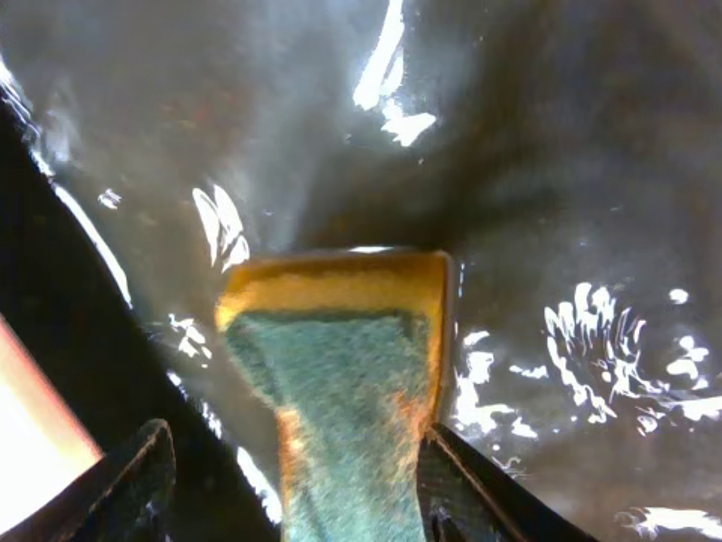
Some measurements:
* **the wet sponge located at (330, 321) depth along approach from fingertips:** 1.6 cm
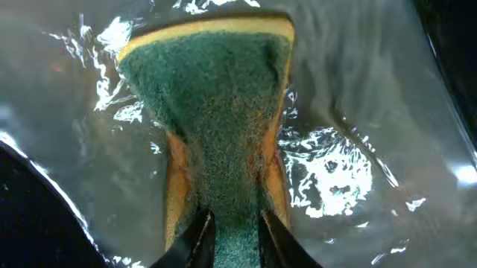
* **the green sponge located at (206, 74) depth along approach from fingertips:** 2.0 cm
